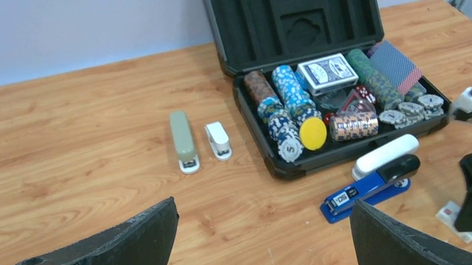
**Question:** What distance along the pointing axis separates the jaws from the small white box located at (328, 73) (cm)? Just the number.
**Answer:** 38.8

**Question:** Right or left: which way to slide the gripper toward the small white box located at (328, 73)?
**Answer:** right

